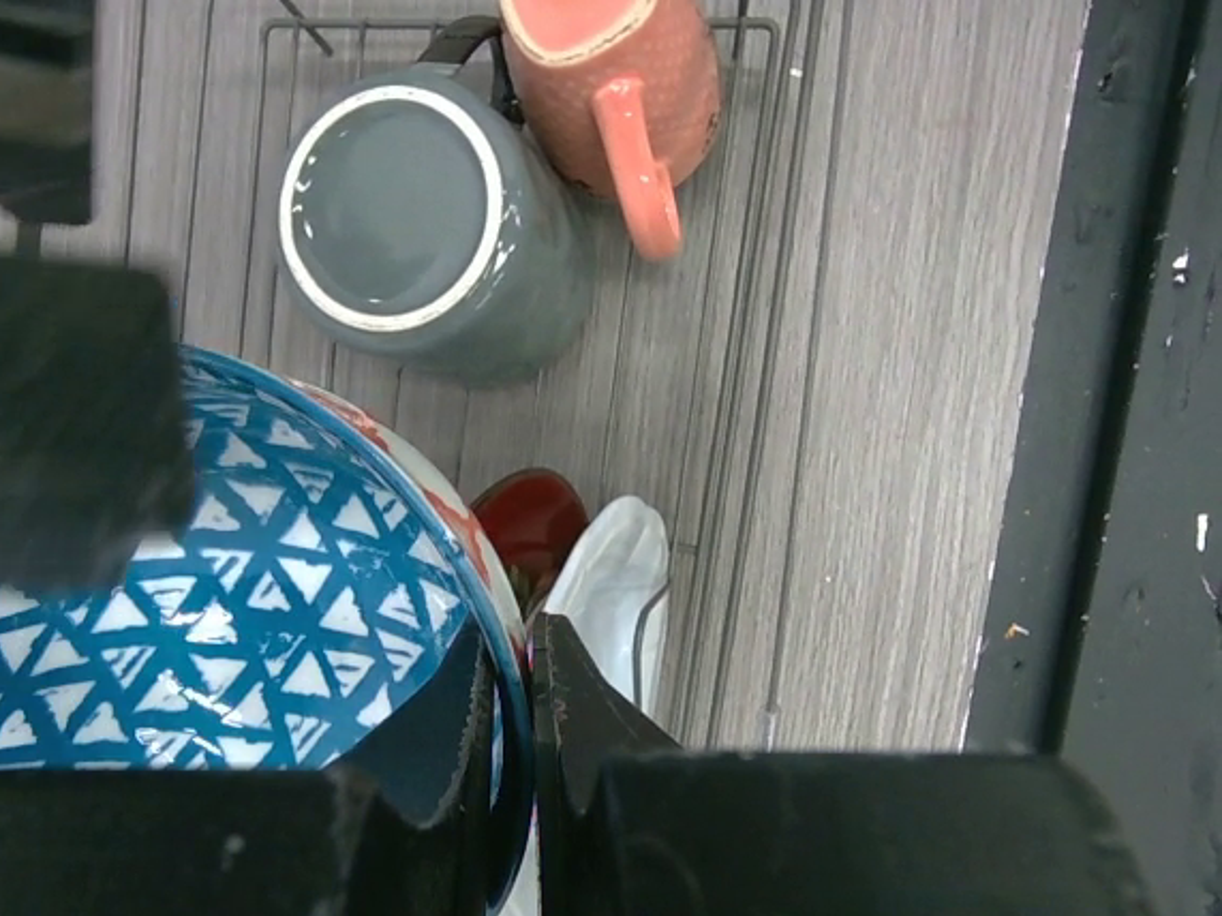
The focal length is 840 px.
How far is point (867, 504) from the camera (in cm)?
32.0
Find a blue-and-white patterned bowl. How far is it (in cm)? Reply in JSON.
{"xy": [264, 636], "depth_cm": 17.1}
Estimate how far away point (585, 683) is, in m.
0.104
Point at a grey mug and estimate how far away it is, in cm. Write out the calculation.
Location: (435, 245)
Endpoints: (293, 284), (551, 173)
Size in the image = √((551 - 293)² + (284 - 173)²) = 281 px
Actual size ≈ 8.4 cm
Depth = focal length × actual size / size in the image = 840 × 8.4 / 281 = 25.1 cm
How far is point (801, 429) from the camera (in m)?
0.324
